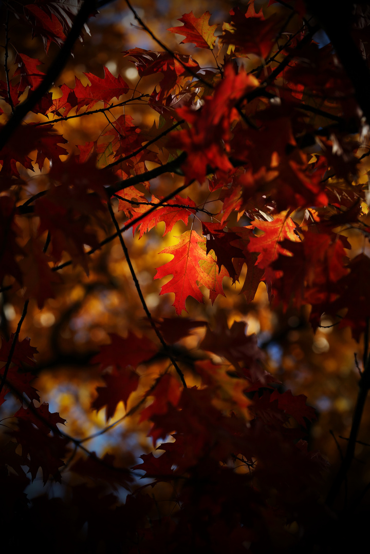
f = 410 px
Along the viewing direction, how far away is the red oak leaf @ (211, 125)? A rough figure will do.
The estimated depth of the red oak leaf @ (211, 125) from the camera is 58 centimeters.
